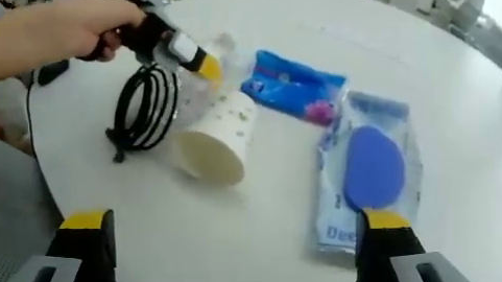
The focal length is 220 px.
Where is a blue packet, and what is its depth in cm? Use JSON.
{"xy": [285, 86], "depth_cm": 29.0}
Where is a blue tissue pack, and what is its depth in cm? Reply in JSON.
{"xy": [391, 187], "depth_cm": 17.5}
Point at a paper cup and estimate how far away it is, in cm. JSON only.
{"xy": [211, 148], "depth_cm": 17.8}
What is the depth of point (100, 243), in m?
0.066
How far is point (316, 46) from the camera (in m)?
0.405
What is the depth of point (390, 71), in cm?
34.1
